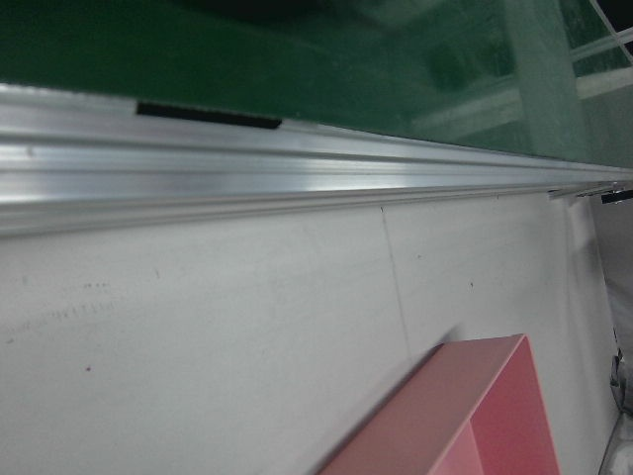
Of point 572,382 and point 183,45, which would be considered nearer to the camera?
point 183,45

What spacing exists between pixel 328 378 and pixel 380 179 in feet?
0.973

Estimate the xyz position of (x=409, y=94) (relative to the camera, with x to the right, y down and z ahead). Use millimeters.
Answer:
(40, -62, 198)

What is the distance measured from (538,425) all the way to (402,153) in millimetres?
514

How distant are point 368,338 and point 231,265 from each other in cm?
19.1

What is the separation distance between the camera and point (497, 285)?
0.768 m

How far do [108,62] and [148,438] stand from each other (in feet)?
0.860

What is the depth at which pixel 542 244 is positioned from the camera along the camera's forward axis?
0.991m

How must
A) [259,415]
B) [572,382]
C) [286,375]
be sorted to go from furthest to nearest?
[572,382] → [286,375] → [259,415]

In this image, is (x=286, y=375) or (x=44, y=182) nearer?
(x=44, y=182)

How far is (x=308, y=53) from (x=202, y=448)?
0.911ft

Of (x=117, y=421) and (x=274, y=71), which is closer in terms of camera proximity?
(x=274, y=71)

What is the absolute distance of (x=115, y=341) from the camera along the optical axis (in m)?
0.283

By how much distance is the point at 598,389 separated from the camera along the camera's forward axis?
119.4 cm

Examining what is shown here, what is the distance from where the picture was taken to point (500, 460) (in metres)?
0.599

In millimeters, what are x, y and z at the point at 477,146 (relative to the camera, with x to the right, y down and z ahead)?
(88, -50, 251)

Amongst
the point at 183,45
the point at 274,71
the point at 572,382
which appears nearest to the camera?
the point at 183,45

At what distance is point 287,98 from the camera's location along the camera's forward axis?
0.446ft

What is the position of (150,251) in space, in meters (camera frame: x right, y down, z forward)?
(-0.113, 0.010, 0.310)

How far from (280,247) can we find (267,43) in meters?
0.280

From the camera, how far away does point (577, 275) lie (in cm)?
118.2

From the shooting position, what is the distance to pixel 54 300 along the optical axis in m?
0.260

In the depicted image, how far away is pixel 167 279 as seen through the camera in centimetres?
31.7
